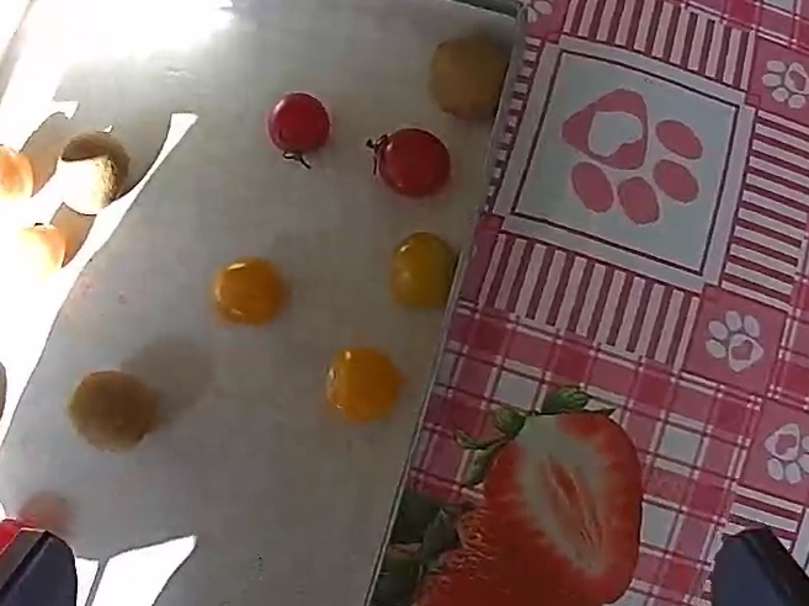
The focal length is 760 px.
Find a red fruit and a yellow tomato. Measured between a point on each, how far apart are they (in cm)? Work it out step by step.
Red fruit: pixel (413, 160), depth ≈ 22.8 cm
Yellow tomato: pixel (420, 266), depth ≈ 22.3 cm
Gap across the image ≈ 3.3 cm
Depth gap = 22.8 - 22.3 = 0.5 cm
Total distance = √(gap across the image² + depth gap²) = √(3.3² + 0.5²) = 3.3 cm
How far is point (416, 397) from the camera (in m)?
0.229
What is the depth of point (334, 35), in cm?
25.0
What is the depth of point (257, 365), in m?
0.239
